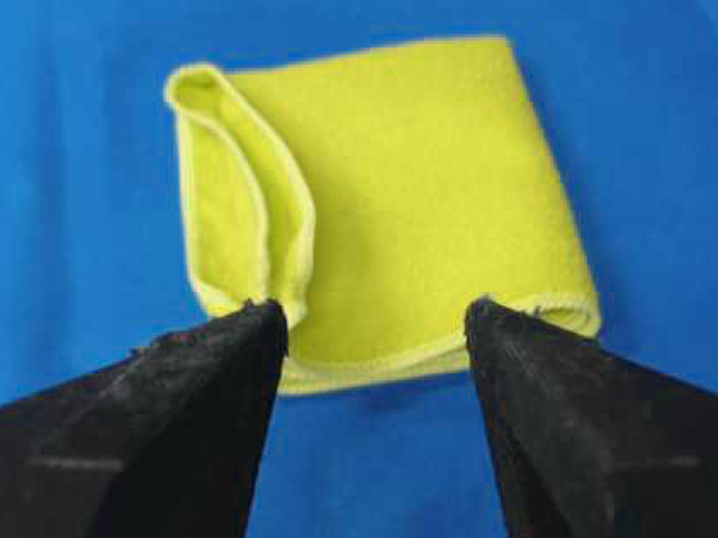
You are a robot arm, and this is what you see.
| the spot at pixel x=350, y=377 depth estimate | 14.1 inches |
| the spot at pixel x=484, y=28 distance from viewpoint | 18.6 inches |
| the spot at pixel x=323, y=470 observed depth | 13.8 inches |
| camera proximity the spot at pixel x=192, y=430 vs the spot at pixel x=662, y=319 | The spot at pixel x=192, y=430 |
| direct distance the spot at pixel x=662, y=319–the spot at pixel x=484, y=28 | 6.6 inches |
